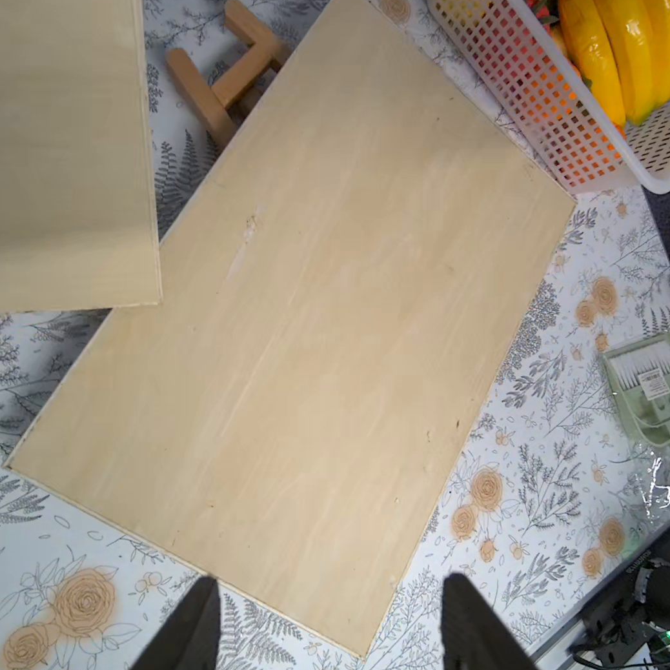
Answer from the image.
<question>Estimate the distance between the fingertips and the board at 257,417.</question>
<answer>9.3 in</answer>
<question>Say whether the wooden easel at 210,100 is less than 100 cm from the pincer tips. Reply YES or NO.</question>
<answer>YES</answer>
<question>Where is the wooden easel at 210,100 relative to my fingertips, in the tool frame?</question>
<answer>3.9 in left, 3.8 in up and 14.3 in forward</answer>
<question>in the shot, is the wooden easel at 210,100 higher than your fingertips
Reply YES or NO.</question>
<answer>YES</answer>
